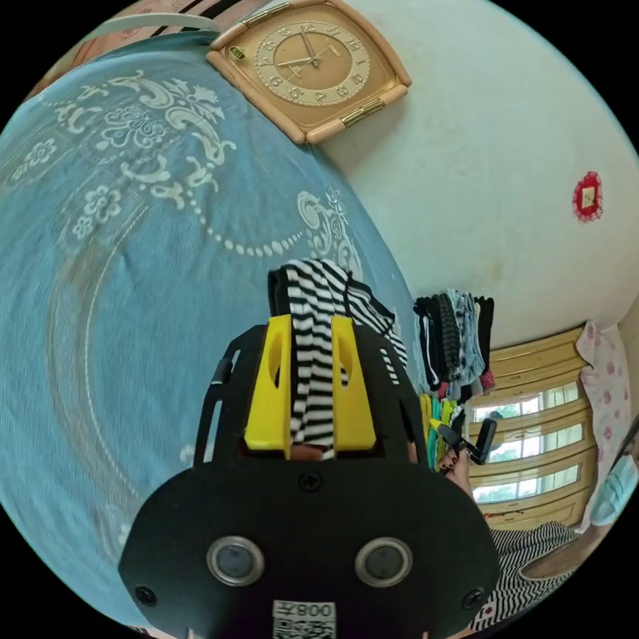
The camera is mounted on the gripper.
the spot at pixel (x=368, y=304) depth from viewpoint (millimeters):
498
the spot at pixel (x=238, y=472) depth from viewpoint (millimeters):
46
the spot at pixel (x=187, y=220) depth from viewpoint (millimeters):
178
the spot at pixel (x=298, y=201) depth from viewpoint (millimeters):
368
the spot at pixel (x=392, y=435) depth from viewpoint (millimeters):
63
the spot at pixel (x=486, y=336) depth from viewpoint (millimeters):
822
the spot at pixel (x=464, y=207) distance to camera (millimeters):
646
